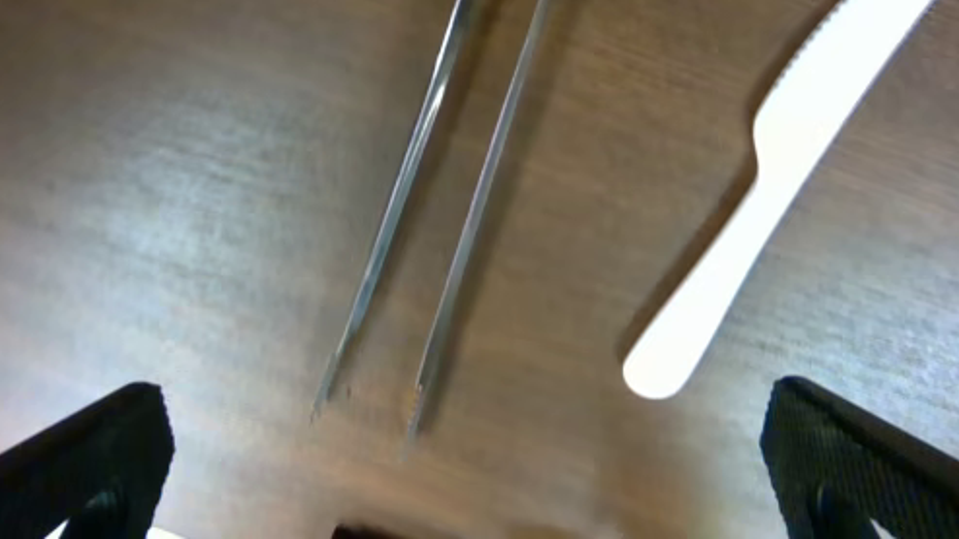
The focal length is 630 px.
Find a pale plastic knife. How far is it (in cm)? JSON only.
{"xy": [826, 80], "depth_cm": 17.5}
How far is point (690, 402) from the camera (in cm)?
23.6
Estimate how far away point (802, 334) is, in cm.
21.5
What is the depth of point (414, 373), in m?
0.26
